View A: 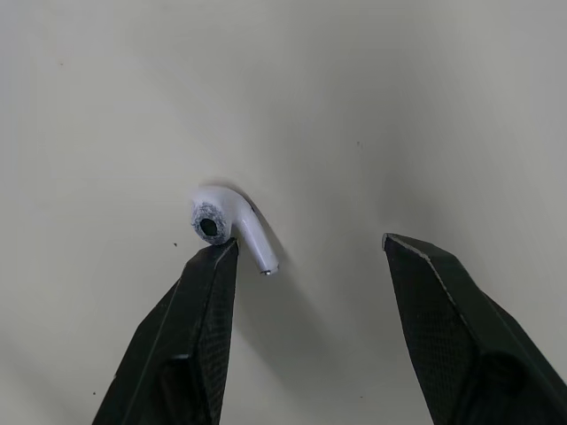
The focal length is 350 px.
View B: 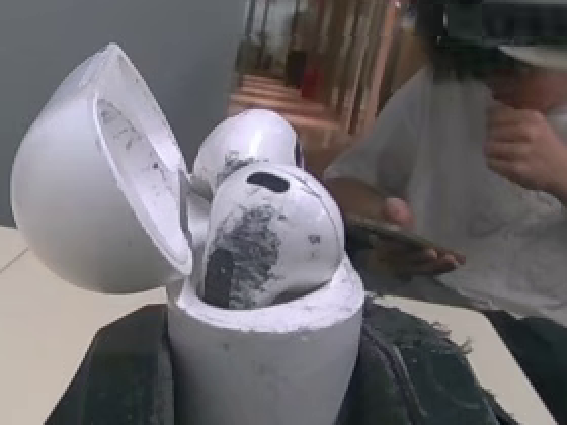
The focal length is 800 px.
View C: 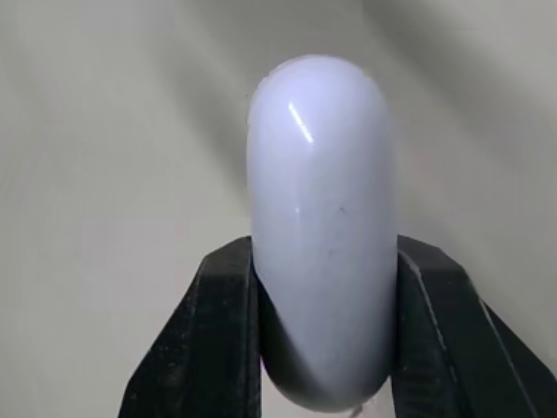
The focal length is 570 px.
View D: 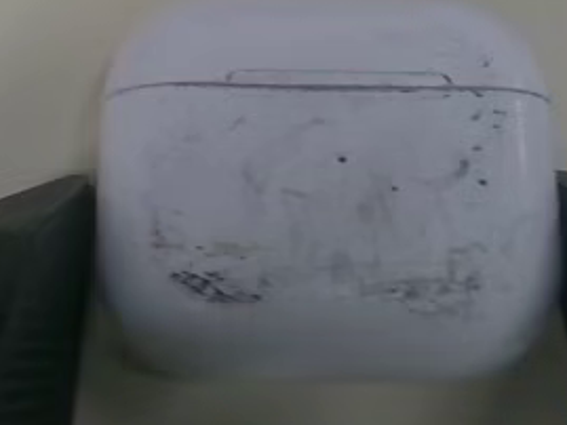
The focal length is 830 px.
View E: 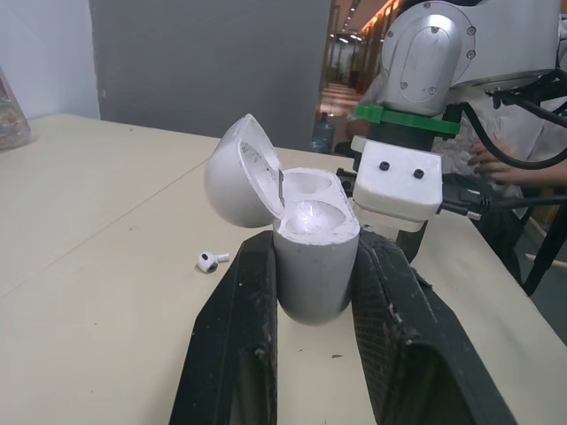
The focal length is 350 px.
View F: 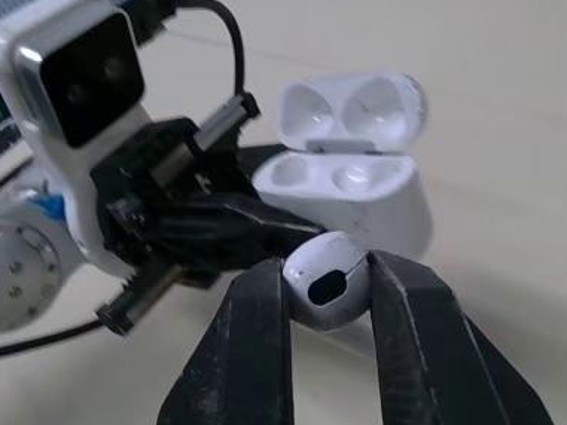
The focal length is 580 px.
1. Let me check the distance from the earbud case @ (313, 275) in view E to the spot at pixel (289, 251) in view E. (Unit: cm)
0.8 cm
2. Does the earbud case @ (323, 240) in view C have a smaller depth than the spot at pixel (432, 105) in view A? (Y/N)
Y
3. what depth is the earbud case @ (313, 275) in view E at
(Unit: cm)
7.8 cm
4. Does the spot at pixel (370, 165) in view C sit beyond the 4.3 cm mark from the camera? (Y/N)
Y
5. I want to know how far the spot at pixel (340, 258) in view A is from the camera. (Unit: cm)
10.8 cm
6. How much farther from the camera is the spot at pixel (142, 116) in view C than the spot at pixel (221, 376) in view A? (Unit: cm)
16.1 cm
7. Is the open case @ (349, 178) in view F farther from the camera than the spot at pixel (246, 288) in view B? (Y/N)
Y
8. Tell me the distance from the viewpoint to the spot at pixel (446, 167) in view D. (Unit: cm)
8.4 cm
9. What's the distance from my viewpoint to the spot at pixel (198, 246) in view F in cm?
18.9 cm
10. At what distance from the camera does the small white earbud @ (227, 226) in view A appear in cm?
9.4 cm
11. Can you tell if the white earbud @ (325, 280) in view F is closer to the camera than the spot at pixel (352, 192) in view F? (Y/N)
Y
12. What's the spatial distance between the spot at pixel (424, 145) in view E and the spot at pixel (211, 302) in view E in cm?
21.8 cm
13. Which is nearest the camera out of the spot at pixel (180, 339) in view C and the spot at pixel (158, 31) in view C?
the spot at pixel (180, 339) in view C
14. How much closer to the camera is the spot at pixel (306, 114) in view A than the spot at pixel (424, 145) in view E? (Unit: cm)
14.8 cm
